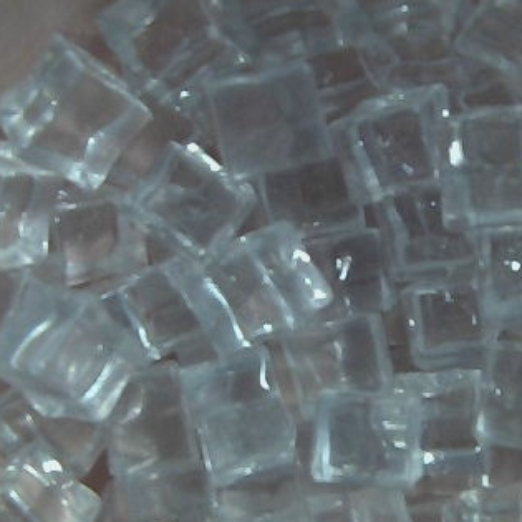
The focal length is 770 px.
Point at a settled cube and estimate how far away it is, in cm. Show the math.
Pixel: (68, 118)
Endpoints: (34, 163), (105, 66)
Span in pixels = sqrt((105 - 34)**2 + (163 - 66)**2) = 120 px
Physical span ~ 2.6 cm
Distance from the camera = focal length * physical span / span in pixels = 770 * 2.6 / 120 = 16.7 cm
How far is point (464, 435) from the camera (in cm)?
18.3
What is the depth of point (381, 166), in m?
0.17
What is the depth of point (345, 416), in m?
0.17
